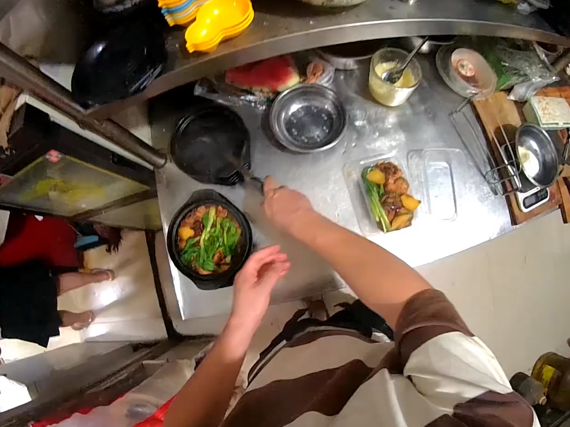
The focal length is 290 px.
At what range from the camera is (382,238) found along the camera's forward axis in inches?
22.05

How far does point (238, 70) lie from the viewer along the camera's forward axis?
61.0 cm

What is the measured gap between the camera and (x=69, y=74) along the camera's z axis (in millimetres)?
326

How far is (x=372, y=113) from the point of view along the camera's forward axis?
2.040 ft

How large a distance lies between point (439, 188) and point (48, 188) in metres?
0.90

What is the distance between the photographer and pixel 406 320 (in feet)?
0.91

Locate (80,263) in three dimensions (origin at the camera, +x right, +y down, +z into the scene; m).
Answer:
(-1.321, 0.318, 1.476)

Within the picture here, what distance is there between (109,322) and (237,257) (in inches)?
54.13

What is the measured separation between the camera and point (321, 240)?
0.39 metres

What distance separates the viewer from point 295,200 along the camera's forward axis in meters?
0.48

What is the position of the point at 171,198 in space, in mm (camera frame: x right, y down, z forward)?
(-275, -37, 651)

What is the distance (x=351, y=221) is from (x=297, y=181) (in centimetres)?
14.5

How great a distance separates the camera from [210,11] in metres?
0.32

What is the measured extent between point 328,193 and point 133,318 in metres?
1.37

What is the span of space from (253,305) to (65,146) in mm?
438

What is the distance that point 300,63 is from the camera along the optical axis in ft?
2.14

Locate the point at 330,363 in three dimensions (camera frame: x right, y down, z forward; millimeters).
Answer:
(65, 211, 357)
